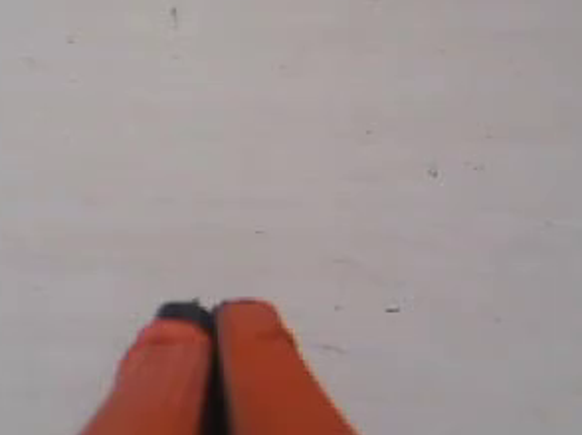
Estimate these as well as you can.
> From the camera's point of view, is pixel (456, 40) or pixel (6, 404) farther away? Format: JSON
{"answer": "pixel (456, 40)"}
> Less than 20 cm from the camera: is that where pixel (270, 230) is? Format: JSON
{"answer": false}
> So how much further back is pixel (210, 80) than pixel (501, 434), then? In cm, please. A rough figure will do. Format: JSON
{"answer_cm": 15}
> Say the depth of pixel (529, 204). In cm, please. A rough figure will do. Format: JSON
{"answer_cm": 40}
